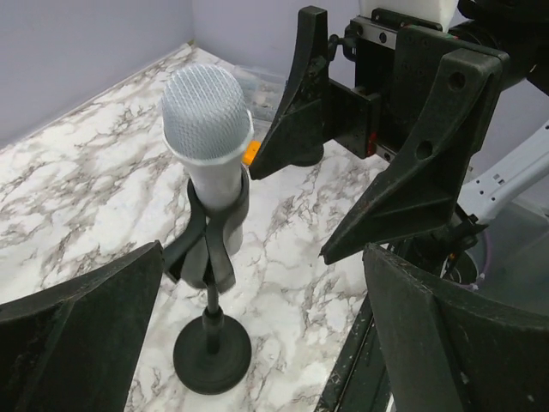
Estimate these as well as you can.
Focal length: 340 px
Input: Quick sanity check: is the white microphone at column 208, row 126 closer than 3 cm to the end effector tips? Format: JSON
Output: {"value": false}
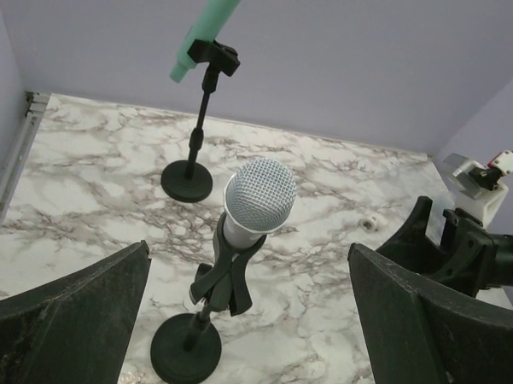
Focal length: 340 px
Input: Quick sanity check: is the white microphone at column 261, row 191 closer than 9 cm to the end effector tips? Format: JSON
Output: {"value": true}
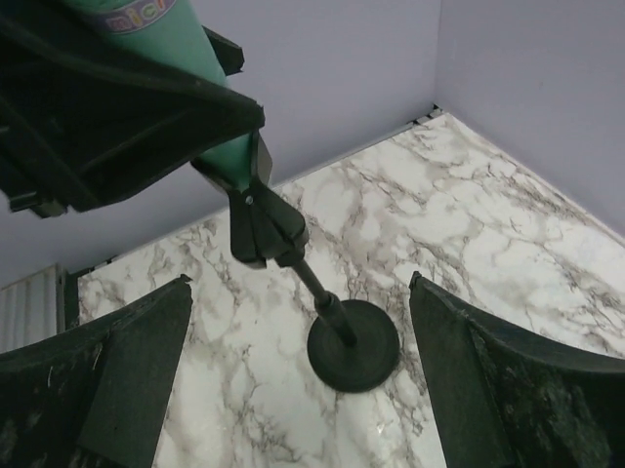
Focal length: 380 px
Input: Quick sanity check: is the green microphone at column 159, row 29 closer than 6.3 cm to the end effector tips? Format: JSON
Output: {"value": false}
